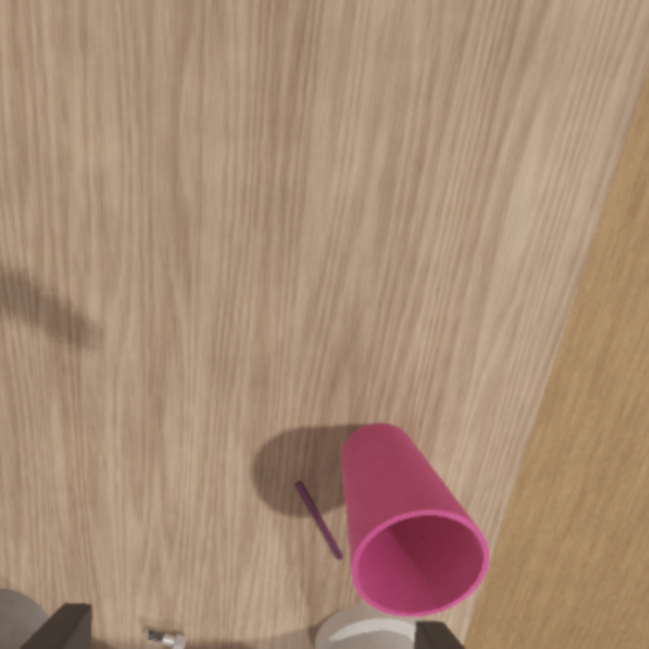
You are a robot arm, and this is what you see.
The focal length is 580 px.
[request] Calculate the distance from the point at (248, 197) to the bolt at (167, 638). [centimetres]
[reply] 32.6 centimetres.
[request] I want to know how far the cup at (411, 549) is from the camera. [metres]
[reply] 0.329 metres.
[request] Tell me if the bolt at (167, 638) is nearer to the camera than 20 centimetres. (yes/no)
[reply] No.
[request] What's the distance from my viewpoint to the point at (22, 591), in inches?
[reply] 15.1 inches.
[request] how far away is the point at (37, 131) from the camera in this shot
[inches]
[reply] 11.6 inches.
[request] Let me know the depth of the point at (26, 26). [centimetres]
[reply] 28.1 centimetres.
